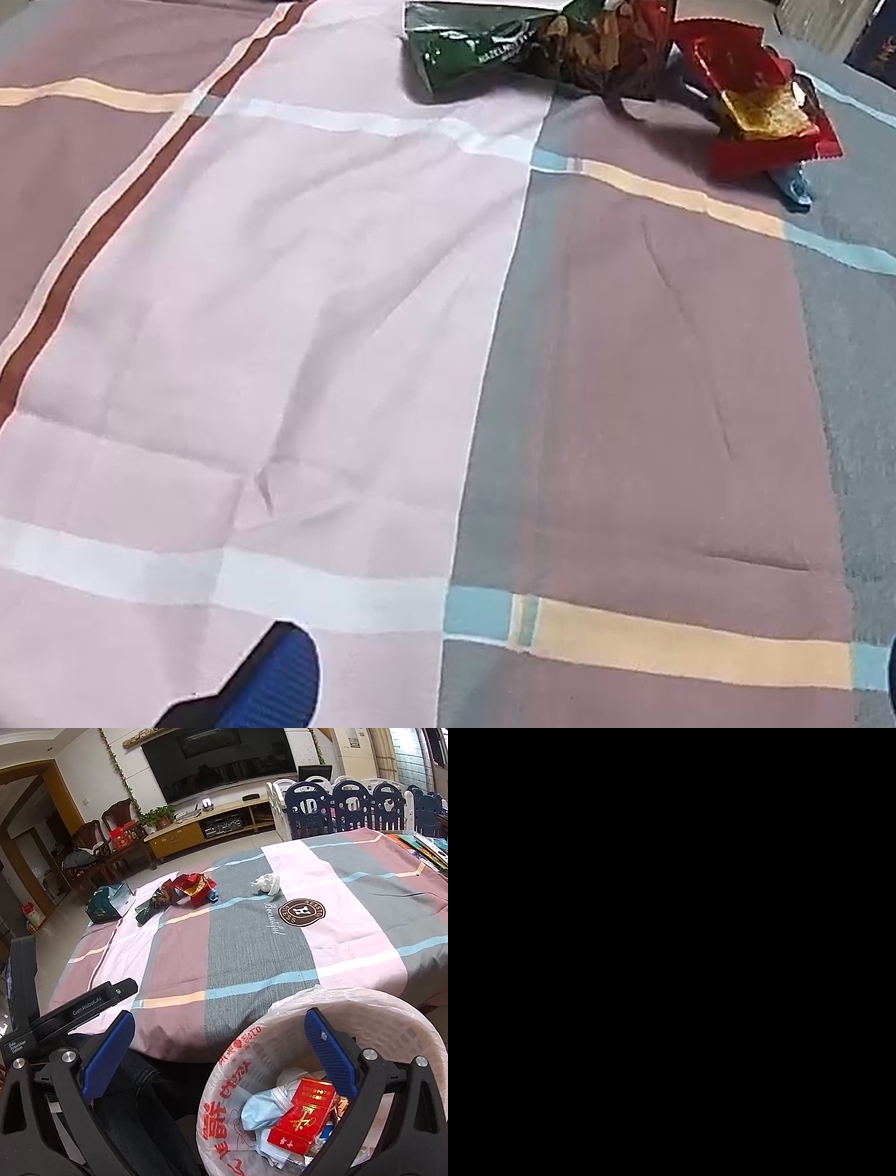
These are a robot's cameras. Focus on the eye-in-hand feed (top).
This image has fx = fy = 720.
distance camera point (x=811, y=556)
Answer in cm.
20

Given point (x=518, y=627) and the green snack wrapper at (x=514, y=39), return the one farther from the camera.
green snack wrapper at (x=514, y=39)

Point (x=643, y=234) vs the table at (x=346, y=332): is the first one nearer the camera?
No

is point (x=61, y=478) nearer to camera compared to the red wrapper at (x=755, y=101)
Yes

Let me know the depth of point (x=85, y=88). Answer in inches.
12

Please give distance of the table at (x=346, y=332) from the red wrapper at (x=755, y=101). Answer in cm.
23

